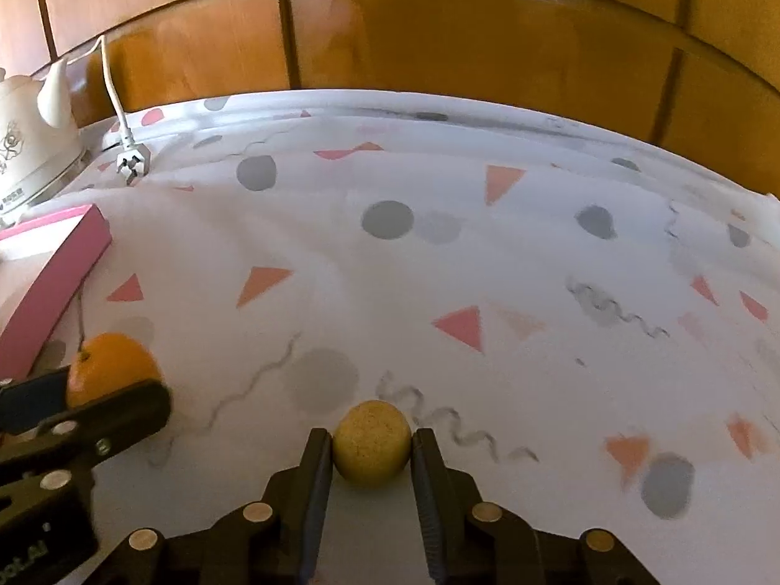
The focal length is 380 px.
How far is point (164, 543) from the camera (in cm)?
6.4
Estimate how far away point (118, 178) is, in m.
0.288
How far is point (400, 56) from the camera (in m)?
0.290
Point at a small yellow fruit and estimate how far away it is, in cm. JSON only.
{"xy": [371, 452], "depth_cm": 10.9}
